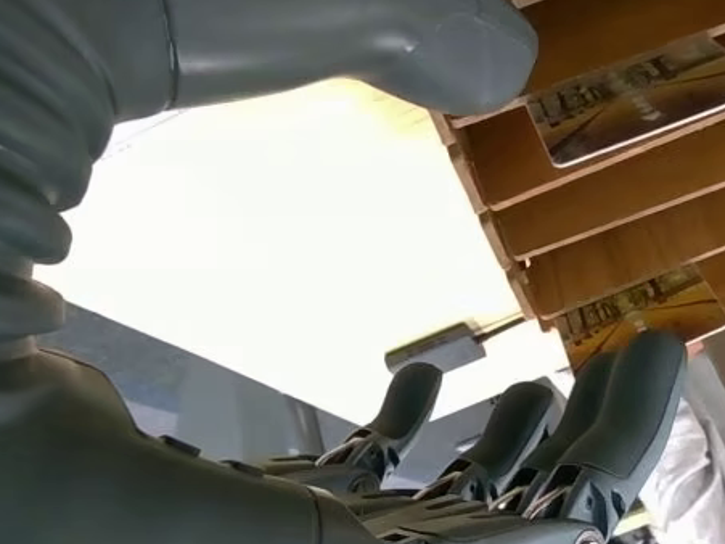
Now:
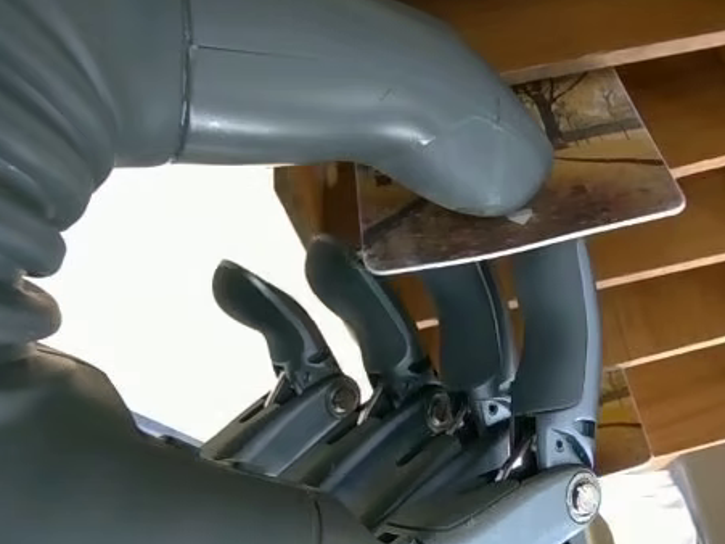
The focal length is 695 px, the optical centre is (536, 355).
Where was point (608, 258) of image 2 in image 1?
[683, 183]
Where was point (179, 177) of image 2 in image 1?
[279, 155]
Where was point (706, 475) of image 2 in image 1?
out of view
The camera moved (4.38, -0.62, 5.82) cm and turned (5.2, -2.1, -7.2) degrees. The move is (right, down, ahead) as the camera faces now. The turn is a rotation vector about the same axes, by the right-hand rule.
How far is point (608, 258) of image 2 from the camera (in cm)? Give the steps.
In image 1: (683, 183)
Lens distortion: small
Corrected for the turn = (683, 183) rotated by (-5.2, 2.1, 7.2) degrees = (723, 268)
Parallax in x = 723 − 608 = 115 px
Pixels from centre = 723 − 536 = 187 px
Depth = (focal length × move right − pixels from centre × move ahead) ÷ parallax = (695 × 4.38 − 187 × 5.82) ÷ 115 = (3044.1 − 1088.34) ÷ 115 = 1955.76 ÷ 115 = 17.0 cm
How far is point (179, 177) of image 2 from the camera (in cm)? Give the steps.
In image 1: (279, 155)
Lens distortion: small
Corrected for the turn = (279, 155) rotated by (-5.2, 2.1, 7.2) degrees = (335, 196)
Parallax in x = 335 − 179 = 156 px
Pixels from centre = 335 − 536 = -201 px
Depth = (focal length × move right − pixels from centre × move ahead) ÷ parallax = (695 × 4.38 − (-201) × 5.82) ÷ 156 = (3044.1 − (-1169.82)) ÷ 156 = 4213.92 ÷ 156 = 27.0 cm
